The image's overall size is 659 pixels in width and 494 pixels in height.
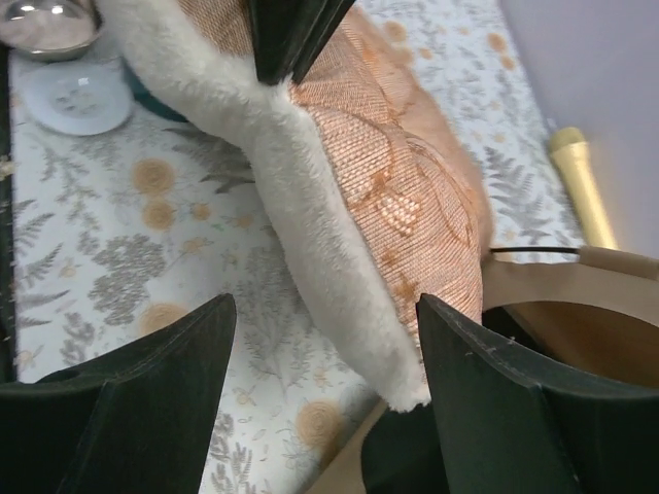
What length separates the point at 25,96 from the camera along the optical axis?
0.38 m

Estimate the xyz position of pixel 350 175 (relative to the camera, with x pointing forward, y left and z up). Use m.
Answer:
(0.173, -0.009, 0.032)

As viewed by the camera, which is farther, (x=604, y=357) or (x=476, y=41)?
(x=476, y=41)

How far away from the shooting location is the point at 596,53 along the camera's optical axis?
58.4 centimetres

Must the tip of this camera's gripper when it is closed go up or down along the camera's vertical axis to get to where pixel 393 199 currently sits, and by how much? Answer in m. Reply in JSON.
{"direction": "up", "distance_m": 0.043}

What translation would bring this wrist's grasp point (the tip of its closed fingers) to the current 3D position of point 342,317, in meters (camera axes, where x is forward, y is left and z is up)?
(0.041, -0.007, -0.012)

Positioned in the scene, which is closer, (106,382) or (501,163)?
(106,382)

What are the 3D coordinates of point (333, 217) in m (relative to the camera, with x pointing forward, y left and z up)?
(0.174, -0.001, 0.015)

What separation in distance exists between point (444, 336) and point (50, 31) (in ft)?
1.62

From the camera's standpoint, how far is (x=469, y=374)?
9.7 cm

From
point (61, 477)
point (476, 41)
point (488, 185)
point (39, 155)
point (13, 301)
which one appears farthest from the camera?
point (476, 41)

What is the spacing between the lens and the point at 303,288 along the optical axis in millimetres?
201

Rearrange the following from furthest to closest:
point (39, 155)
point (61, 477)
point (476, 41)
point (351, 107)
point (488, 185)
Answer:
point (476, 41), point (488, 185), point (39, 155), point (351, 107), point (61, 477)

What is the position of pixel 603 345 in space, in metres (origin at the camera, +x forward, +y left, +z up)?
(0.367, -0.252, -0.086)

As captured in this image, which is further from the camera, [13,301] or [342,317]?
[13,301]

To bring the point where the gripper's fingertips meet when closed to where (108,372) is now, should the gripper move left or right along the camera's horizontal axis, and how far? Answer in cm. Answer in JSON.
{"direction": "left", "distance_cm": 4.1}

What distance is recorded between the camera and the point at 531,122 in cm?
63.7

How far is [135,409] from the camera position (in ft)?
0.24

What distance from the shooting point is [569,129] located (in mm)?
600

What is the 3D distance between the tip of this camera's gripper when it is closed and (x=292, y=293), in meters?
0.27

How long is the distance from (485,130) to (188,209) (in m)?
0.44

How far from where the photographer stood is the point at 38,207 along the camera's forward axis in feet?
1.16

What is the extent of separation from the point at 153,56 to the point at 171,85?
0.02 meters

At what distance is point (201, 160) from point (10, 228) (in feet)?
0.58

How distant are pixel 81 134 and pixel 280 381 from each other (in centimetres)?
30.4

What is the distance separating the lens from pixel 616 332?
343 mm

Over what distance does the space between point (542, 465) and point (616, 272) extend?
349 mm
